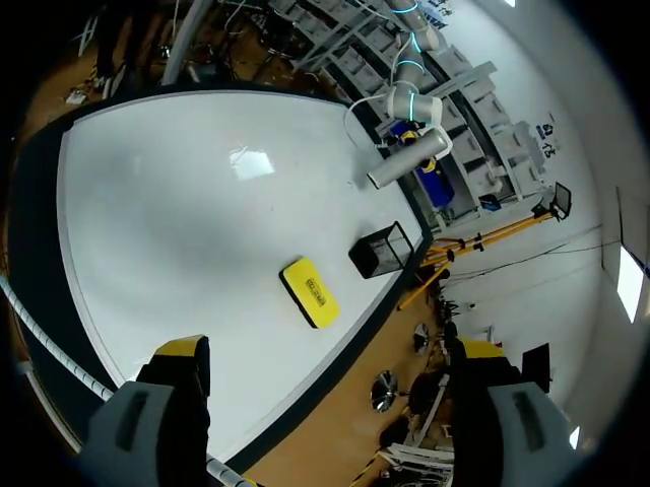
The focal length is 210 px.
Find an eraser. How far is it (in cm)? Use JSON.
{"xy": [308, 292], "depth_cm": 31.1}
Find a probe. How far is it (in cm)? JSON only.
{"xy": [402, 163], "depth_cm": 39.6}
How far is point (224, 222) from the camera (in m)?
0.281
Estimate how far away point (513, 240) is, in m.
1.762
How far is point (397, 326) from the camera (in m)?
1.797
